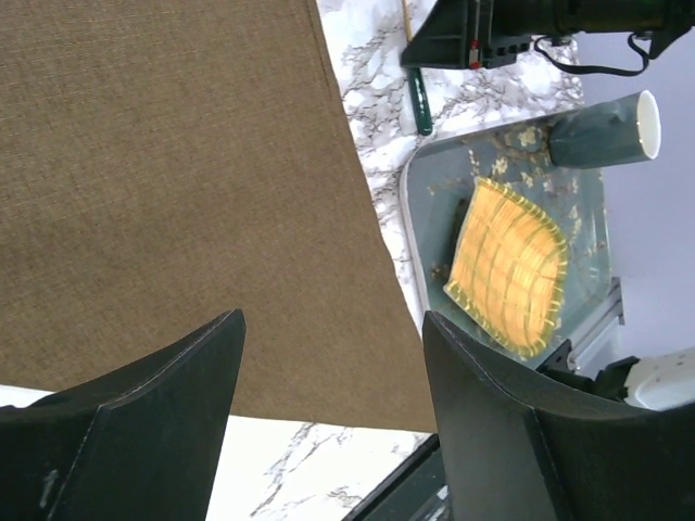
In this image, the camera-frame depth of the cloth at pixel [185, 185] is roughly 0.278m.
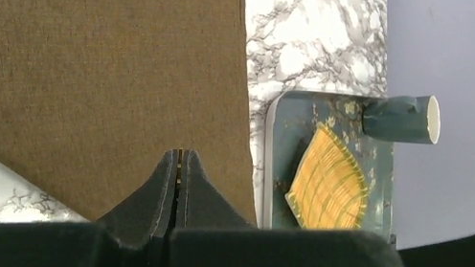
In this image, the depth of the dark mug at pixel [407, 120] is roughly 0.623m.
